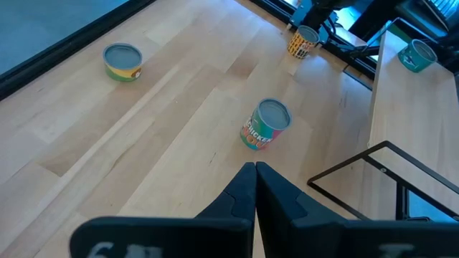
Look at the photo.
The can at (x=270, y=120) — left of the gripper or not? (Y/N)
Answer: N.
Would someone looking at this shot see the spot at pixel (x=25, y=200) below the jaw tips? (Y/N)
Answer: Y.
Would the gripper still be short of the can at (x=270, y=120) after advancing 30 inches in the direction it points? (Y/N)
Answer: N.
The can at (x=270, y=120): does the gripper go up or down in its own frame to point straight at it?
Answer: Down.
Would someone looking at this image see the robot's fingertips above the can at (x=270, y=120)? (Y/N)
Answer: N.
